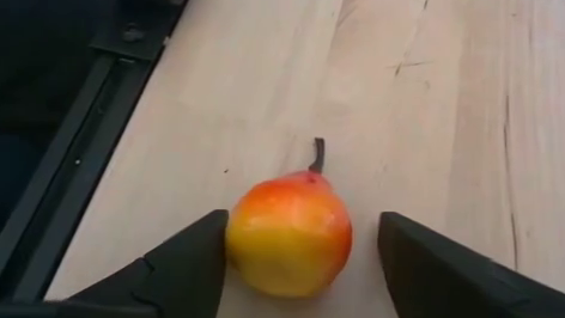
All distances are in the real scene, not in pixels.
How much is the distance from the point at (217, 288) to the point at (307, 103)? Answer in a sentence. The actual distance between the point at (217, 288) and the point at (307, 103) is close to 6.6 cm.
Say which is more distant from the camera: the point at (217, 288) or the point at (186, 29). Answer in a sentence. Between the point at (217, 288) and the point at (186, 29), the greater distance from the camera belongs to the point at (186, 29).
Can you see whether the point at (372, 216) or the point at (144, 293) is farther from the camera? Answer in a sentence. When the point at (372, 216) and the point at (144, 293) are compared by camera distance, the farther is the point at (372, 216).
